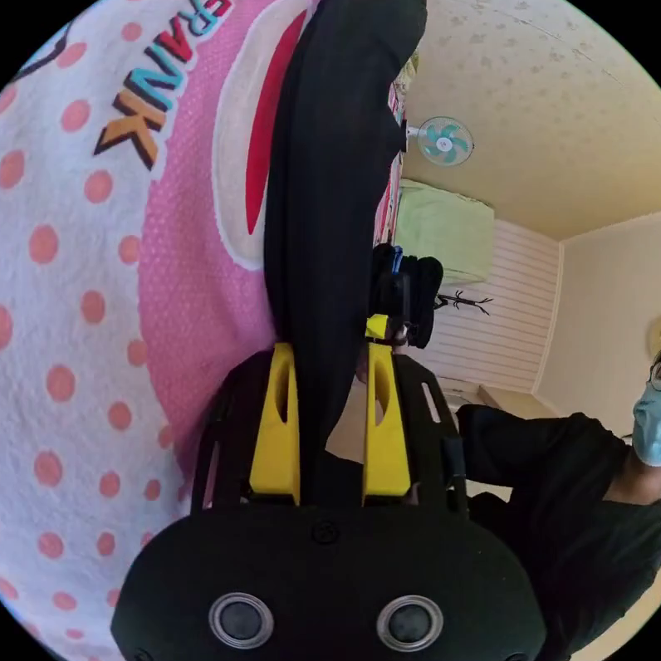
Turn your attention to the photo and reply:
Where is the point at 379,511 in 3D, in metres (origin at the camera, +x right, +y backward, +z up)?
(0.012, -0.046, -0.044)

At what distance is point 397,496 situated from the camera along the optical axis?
5.6 centimetres

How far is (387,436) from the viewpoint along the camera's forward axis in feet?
0.239

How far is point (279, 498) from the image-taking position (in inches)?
2.26

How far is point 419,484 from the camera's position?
57mm

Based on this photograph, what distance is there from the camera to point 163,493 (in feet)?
0.236

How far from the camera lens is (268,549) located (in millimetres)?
38

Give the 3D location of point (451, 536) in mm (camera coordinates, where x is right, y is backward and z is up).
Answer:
(30, -39, -50)

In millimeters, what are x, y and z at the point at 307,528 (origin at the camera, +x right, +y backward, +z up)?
(-6, -43, -46)

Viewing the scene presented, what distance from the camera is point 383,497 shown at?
0.057m

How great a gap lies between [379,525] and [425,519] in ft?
0.040

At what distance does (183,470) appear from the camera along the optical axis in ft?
0.285

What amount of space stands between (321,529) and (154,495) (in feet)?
0.260

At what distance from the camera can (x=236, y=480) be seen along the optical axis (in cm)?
5.9
